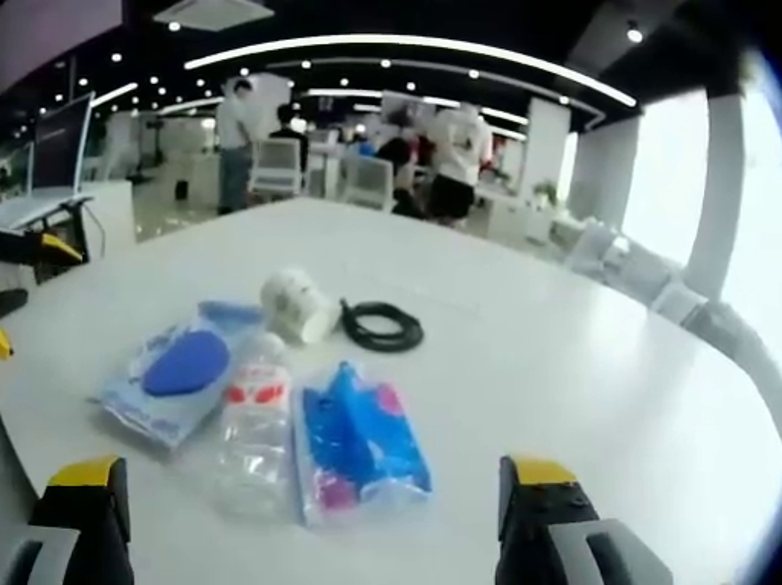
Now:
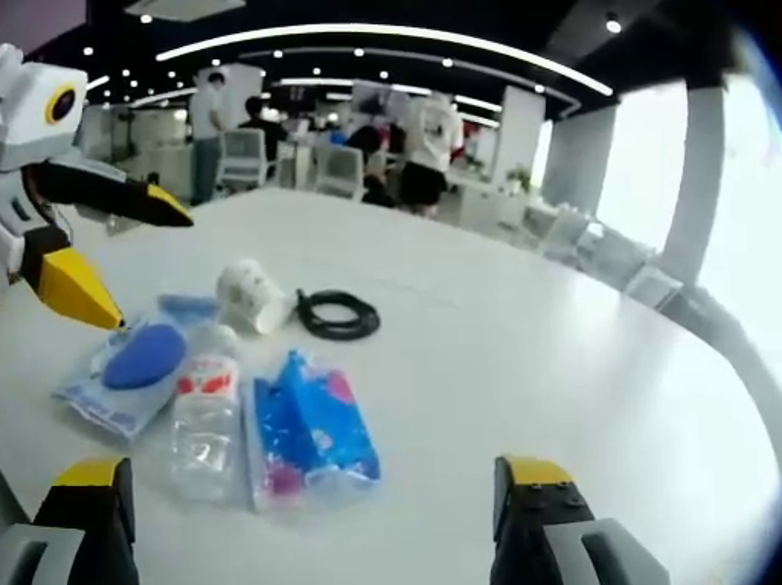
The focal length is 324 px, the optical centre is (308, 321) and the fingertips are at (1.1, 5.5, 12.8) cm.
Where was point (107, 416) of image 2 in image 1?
[147, 423]
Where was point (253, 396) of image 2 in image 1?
[302, 407]
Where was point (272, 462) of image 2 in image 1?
[323, 474]
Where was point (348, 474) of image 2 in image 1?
[405, 487]
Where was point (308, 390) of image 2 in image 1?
[360, 402]
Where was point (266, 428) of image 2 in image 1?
[316, 440]
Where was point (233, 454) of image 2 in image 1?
[285, 466]
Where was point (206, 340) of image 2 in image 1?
[251, 348]
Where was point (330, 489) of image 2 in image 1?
[385, 502]
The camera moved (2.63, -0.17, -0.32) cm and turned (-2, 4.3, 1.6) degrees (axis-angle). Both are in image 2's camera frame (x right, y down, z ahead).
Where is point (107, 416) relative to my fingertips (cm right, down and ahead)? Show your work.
In image 1: (147, 423)
Lens distortion: too large to triangulate
Depth by eye ≈ 23.8 cm
Right of the camera ≈ -17.9 cm
Down from the camera ≈ 8.5 cm
From the fingertips = (right, down, depth) - fingertips = (-17.9, 8.5, 23.8) - (1.1, 5.5, 12.8) = (-19.0, 3.0, 11.0) cm
Would the fingertips close on that exact spot? no
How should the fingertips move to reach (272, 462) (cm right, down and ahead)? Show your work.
In image 1: (323, 474)
Lens distortion: too large to triangulate
Depth by eye ≈ 23.5 cm
Right of the camera ≈ -2.9 cm
Down from the camera ≈ 11.0 cm
From the fingertips = (right, down, depth) - fingertips = (-2.9, 11.0, 23.5) - (1.1, 5.5, 12.8) = (-4.0, 5.5, 10.7) cm
Would the fingertips close on that exact spot? no
